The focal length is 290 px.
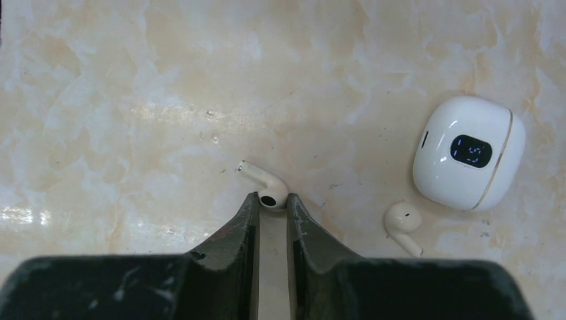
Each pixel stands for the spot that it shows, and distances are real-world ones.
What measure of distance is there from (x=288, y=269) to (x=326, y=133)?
0.07m

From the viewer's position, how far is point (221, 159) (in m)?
0.15

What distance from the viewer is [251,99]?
14.9 cm

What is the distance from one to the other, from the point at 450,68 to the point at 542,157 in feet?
0.23

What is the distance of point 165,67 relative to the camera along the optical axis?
0.15m

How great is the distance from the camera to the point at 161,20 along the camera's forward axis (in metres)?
0.14

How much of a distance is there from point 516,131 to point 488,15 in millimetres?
65

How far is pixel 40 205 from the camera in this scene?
0.15 m

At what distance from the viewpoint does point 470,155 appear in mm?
130

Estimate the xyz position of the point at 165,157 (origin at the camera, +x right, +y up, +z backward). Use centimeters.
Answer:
(-6.2, 0.3, -15.0)

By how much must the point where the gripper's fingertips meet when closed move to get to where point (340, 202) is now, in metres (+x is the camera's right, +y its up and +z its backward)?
(0.034, -0.001, -0.005)

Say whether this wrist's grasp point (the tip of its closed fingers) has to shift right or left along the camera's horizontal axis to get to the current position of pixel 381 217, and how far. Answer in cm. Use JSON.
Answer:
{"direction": "right", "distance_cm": 5.7}

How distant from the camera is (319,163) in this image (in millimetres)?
152

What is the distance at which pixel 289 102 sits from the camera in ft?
0.49

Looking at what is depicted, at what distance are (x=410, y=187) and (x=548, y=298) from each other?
0.10 meters

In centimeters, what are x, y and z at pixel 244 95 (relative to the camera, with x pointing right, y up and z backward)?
(-2.0, 3.4, -14.9)

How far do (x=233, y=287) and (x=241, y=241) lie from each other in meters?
0.04

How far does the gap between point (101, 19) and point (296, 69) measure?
0.10 meters

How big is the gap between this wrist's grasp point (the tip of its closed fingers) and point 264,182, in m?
0.01

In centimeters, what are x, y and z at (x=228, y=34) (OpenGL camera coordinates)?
(-2.8, 6.5, -14.7)

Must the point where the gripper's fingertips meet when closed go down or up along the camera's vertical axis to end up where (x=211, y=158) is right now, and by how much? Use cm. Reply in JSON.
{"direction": "up", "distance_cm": 2.2}

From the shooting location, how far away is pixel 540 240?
15.8 centimetres
